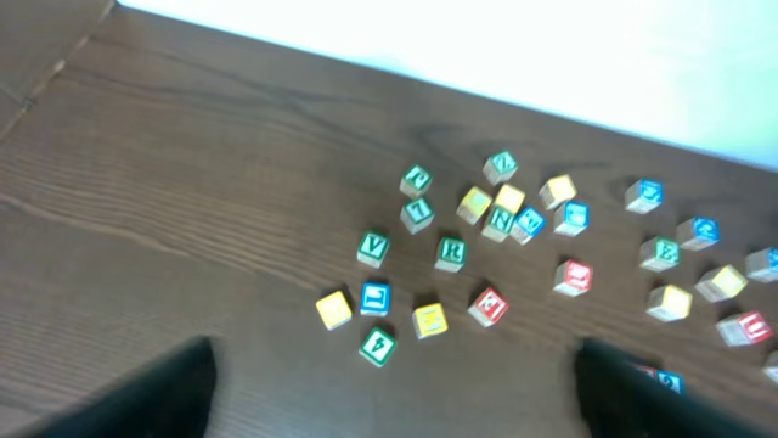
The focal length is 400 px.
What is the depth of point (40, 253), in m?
0.457
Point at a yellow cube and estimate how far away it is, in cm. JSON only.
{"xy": [333, 308], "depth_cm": 43.2}
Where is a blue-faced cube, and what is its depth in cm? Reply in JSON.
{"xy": [695, 232], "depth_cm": 50.7}
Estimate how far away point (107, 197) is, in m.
0.491
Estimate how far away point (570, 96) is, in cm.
57.1
